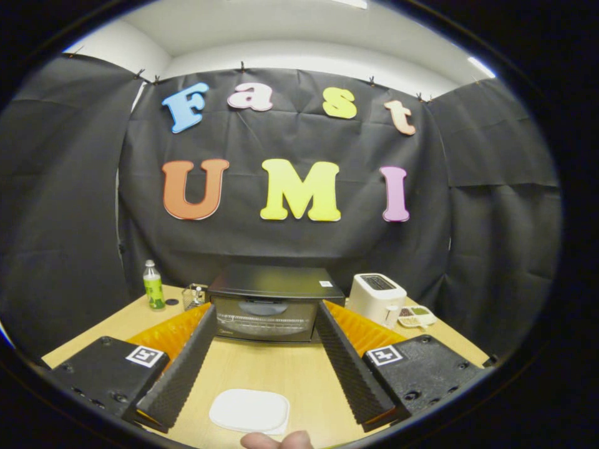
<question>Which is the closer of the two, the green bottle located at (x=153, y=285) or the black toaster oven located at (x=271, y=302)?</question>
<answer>black toaster oven</answer>
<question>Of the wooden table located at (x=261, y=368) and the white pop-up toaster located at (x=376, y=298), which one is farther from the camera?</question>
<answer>white pop-up toaster</answer>
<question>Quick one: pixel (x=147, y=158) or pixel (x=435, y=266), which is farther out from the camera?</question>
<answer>pixel (x=435, y=266)</answer>
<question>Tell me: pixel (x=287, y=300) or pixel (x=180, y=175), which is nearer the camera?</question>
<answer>pixel (x=287, y=300)</answer>
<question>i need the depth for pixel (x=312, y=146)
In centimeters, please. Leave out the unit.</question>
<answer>87.0</answer>
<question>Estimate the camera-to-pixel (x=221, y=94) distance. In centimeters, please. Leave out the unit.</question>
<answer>77.6</answer>
